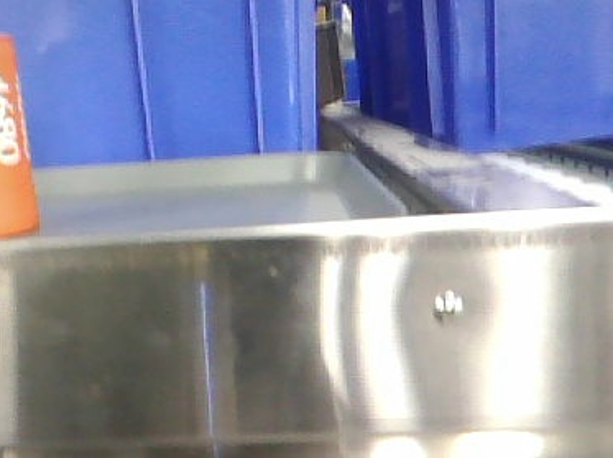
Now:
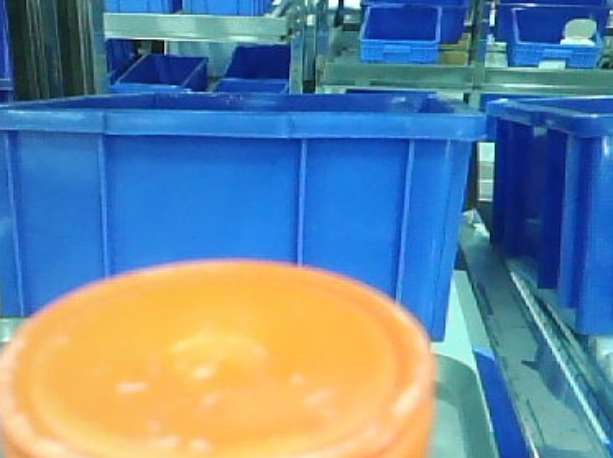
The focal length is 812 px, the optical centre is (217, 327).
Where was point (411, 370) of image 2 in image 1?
moved
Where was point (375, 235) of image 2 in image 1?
[223, 28]
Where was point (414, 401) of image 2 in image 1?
moved
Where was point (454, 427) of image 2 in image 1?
[332, 202]
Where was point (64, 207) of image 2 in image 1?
out of view
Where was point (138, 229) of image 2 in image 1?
out of view
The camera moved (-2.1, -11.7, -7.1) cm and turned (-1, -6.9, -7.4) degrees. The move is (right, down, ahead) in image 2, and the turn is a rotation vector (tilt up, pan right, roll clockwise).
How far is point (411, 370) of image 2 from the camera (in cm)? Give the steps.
Match in image 1: it moved, so can't triangulate
Depth ~ 8.1 cm
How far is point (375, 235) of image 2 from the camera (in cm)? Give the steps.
Match in image 1: (223, 28)
Lens distortion: small
Without the rotation = (223, 28) rotated by (1, 6.9, 7.4) degrees = (362, 18)
Parallax in y = 18 - 235 = -217 px
Pixels from centre = 18 - 327 = -309 px
Depth = (focal length * move down - pixels from centre * move ahead) / parallax = (812 * (-11.7) - (-309) * (-7.1)) / (-217) = (-9500.4 - 2193.9) / (-217) = -11694.3 / (-217) = 53.9 cm
